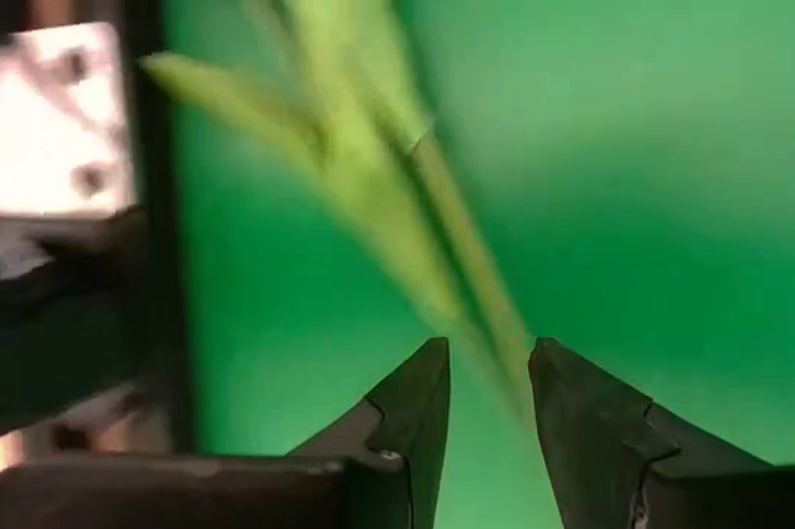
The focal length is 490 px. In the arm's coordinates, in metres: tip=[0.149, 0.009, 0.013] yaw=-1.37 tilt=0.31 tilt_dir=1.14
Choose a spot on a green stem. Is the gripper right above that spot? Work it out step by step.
Green stem: at (465, 264)
Going straight down, the gripper lands at: (497, 319)
Gap right in the picture ~ -0.010 m
Gap up in the picture ~ 0.016 m
Picture right, in the arm's axes = (cos(yaw), sin(yaw)) = (cos(-1.37), sin(-1.37)) = (0.199, -0.980)
Picture up, in the arm's axes = (-sin(yaw), cos(yaw)) = (0.980, 0.199)
Move = gap right * picture right + gap up * picture up = -0.010 * (0.199, -0.980) + 0.016 * (0.980, 0.199) = (0.014, 0.013) m
Goal = tip + move = (0.149, 0.009) + (0.014, 0.013) = (0.163, 0.022) m
Length of the move = sqrt(0.014**2 + 0.013**2) = 0.019 m
Lined up (within 0.02 m)? 0.019 < 0.02, so yes
